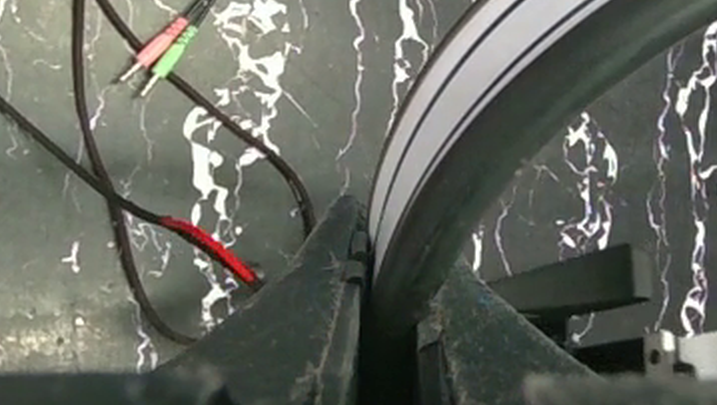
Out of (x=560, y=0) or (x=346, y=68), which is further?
(x=346, y=68)

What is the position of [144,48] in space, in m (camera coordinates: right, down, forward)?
(-0.114, -0.084, 0.466)

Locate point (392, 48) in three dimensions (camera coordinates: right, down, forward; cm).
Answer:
(2.3, -9.8, 54.4)

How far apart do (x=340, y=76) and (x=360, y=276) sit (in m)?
0.431

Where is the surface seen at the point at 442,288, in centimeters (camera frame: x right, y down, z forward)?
(1.0, 1.0, 10.2)

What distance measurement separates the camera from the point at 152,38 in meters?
0.471

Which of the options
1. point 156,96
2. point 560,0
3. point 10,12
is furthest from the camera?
point 156,96

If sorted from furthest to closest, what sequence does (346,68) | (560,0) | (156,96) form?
(346,68) > (156,96) > (560,0)

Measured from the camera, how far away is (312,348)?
8.6 centimetres

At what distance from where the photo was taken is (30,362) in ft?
1.521

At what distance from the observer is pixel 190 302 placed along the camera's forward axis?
0.500m

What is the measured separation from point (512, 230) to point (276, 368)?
0.534 m

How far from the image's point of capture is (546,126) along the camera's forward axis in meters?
0.092

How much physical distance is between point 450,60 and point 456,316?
1.27 inches

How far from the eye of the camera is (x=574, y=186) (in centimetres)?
62.4

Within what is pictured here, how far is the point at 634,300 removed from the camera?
1.064 feet

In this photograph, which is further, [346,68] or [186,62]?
[346,68]

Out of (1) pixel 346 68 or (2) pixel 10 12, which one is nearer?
(2) pixel 10 12

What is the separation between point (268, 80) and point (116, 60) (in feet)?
0.288

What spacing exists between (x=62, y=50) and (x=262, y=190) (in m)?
0.136

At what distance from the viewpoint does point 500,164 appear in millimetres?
94

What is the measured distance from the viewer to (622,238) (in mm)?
650

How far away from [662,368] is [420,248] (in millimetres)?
259
